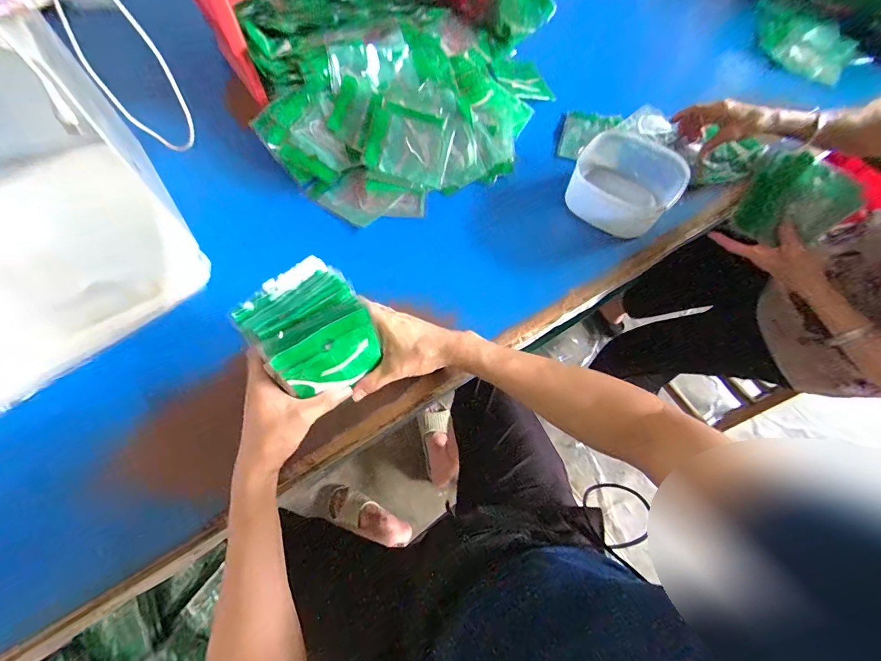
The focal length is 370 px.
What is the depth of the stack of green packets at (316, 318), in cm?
40.6
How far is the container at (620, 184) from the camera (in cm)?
59.9
